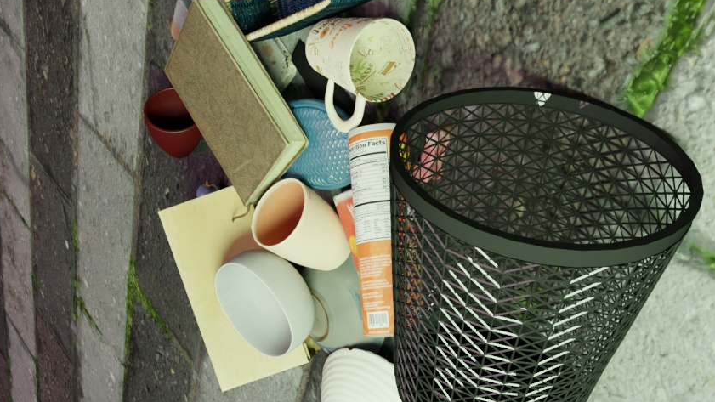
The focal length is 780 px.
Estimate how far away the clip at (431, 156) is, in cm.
78.2
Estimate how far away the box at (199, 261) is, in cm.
102.5
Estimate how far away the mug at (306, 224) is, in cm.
91.5
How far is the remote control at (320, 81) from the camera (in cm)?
89.6
